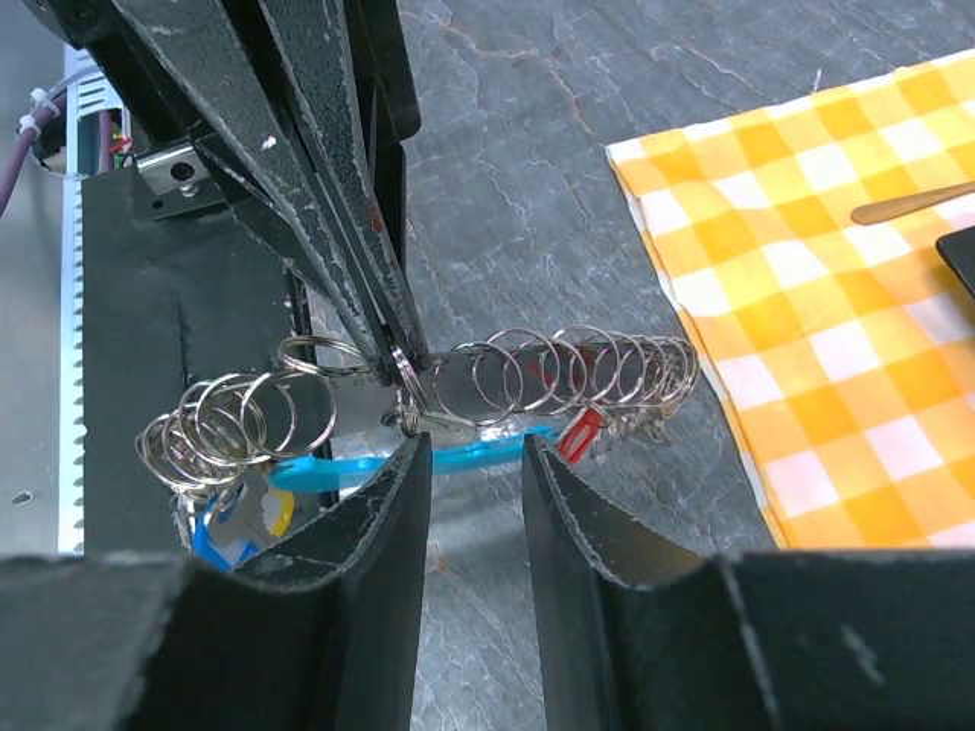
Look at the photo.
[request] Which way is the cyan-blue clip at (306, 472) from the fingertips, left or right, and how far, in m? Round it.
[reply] left 0.05 m
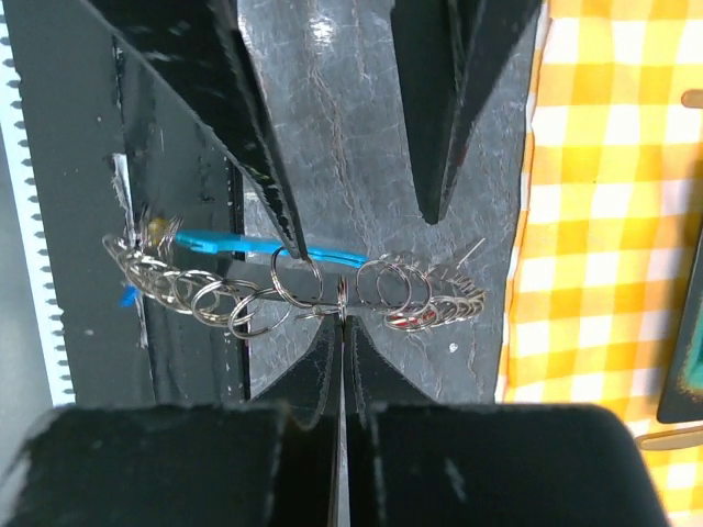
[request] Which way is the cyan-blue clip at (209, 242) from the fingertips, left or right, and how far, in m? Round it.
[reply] left 0.09 m
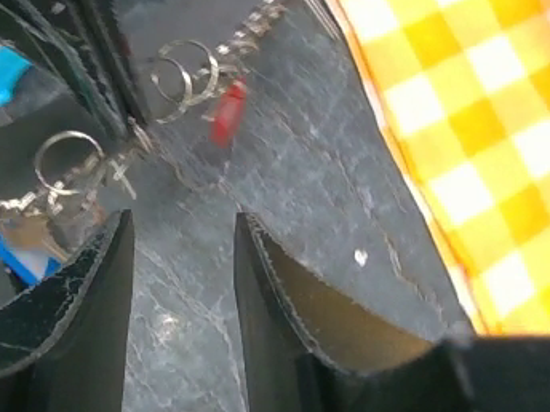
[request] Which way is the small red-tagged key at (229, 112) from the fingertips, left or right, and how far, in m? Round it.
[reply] right 0.02 m
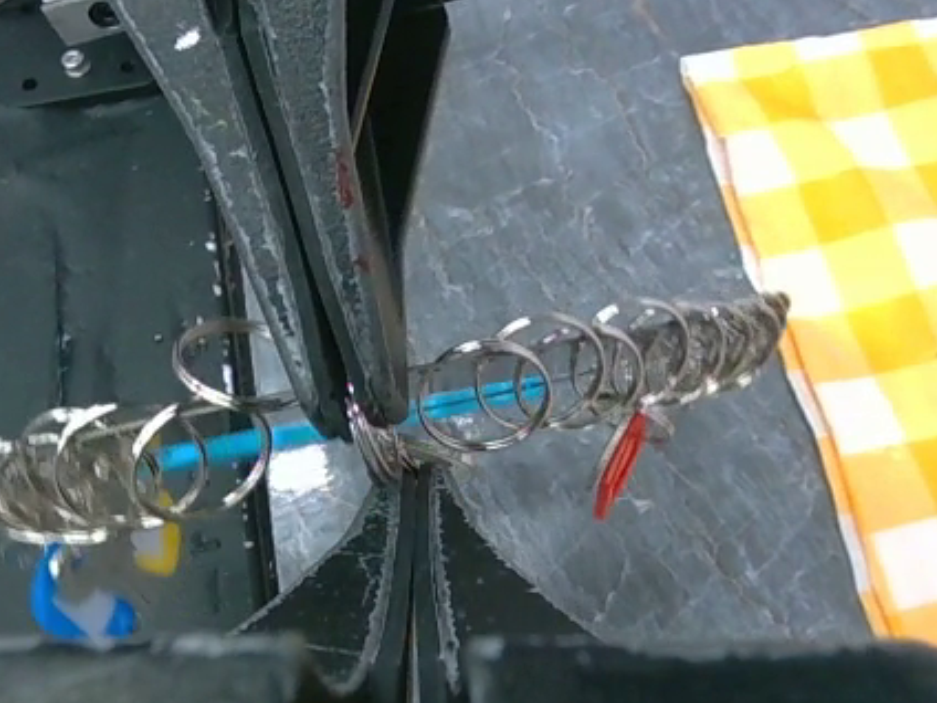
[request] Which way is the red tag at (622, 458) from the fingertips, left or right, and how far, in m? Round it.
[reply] right 0.07 m
